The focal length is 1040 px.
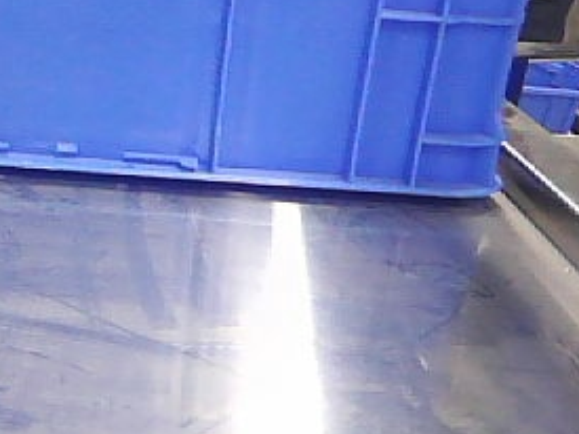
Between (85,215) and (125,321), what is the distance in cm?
9.6

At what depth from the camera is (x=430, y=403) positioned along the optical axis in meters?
0.332

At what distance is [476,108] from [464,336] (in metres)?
0.152

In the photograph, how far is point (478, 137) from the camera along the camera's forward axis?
508 millimetres

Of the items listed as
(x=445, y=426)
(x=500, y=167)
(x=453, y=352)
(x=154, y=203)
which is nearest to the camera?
(x=445, y=426)

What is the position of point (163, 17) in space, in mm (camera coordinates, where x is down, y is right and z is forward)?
(-88, -56, 462)

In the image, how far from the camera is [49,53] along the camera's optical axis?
1.509 ft

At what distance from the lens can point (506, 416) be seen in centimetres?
33.1

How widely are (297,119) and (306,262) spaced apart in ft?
0.293

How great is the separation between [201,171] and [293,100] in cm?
5.4

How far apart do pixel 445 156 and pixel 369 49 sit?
0.214 feet

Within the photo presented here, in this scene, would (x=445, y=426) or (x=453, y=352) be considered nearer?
(x=445, y=426)

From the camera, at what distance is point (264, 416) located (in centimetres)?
30.7

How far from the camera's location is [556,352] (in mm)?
383

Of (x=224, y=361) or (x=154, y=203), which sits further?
(x=154, y=203)

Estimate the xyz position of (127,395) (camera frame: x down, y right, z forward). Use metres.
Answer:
(0.053, -0.048, 0.306)

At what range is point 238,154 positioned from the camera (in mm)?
490

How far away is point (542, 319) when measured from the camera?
0.409m

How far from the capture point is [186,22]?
18.28 inches

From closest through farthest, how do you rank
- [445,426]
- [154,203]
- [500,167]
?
[445,426]
[154,203]
[500,167]

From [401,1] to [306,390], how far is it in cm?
21.6

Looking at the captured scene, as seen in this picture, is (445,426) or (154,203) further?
(154,203)

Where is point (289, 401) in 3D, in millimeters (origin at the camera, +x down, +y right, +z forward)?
(56, 0, 318)
